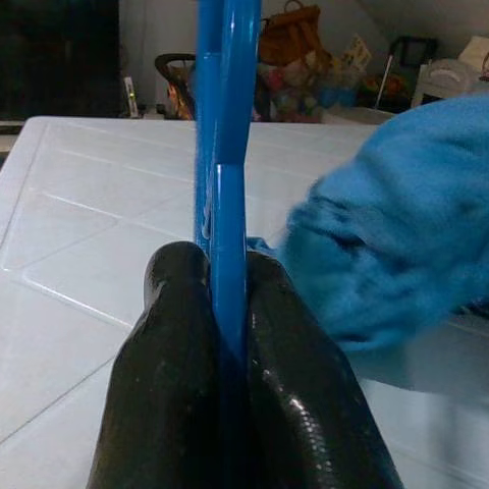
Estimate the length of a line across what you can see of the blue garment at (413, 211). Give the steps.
Real size ≈ 10.6 cm
Edges: (374, 135), (462, 305)
Size in pixels = √((462 - 374)² + (305 - 135)²) = 191 px
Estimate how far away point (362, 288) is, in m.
0.212
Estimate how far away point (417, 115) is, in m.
0.230
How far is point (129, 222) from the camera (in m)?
0.375
